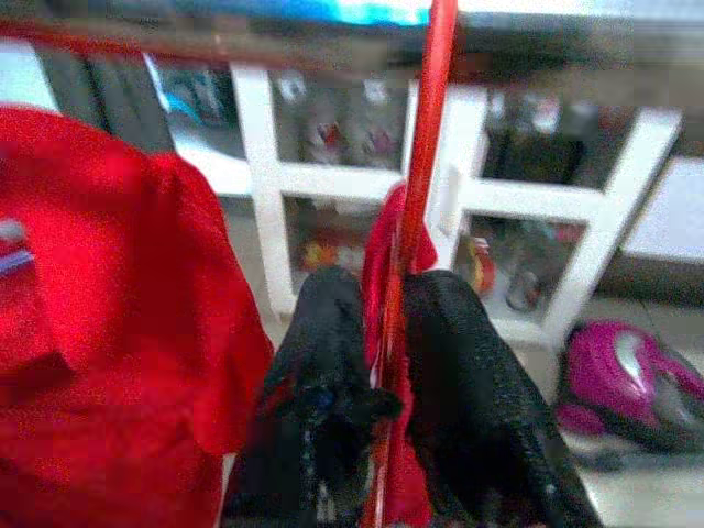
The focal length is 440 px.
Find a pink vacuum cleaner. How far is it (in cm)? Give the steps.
Position in the image: (629, 413)
Edge pixels: (629, 326), (629, 468)
Span in pixels = 468 - 326 = 142 px
Actual span ~ 26.6 cm
Distance from the camera = focal length * actual span / span in pixels = 440 * 26.6 / 142 = 82.4 cm
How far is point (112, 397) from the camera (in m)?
0.343
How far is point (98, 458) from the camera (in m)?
0.366
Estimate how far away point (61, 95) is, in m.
0.977
